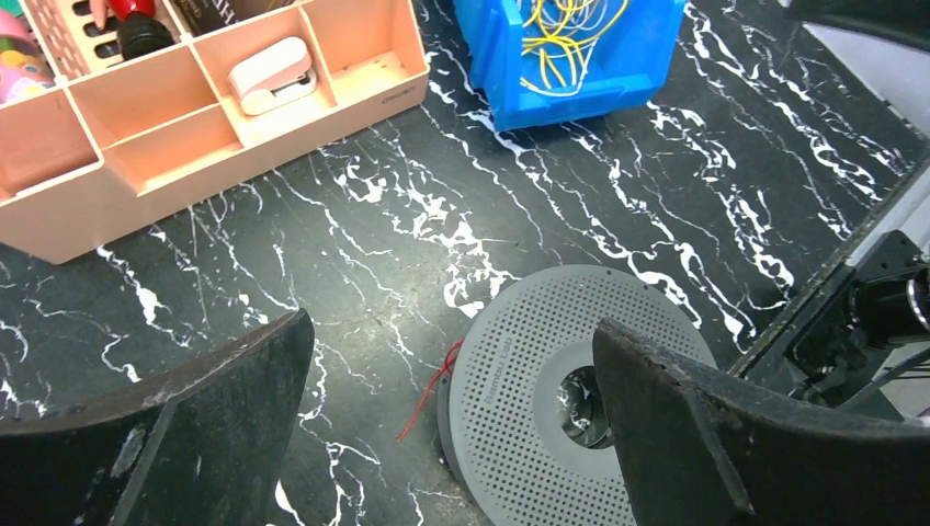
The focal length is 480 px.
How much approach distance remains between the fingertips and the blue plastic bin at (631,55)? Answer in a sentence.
The forward distance from the fingertips along the approach axis to the blue plastic bin at (631,55) is 33.9 centimetres.
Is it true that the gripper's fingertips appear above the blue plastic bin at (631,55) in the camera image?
No.
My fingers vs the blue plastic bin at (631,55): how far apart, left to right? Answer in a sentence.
Lining my fingers up with the blue plastic bin at (631,55) takes a sideways move of 16.0 centimetres to the right.
